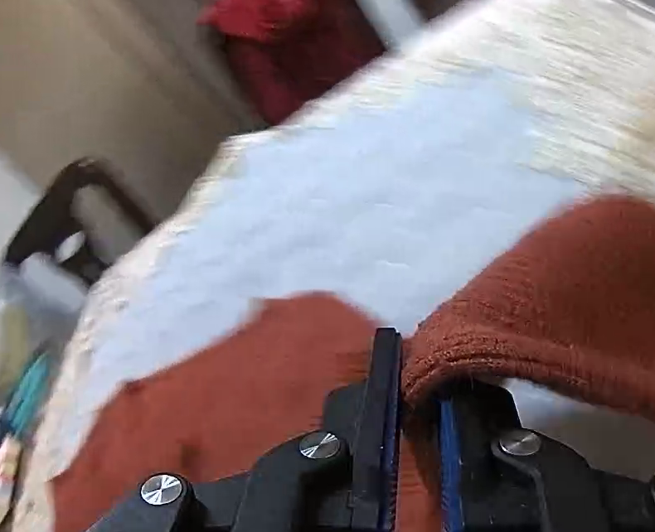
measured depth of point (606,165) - 22 centimeters
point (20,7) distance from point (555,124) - 125 centimeters
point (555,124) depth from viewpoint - 26 centimeters
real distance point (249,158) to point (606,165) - 44 centimeters
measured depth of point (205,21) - 103 centimeters
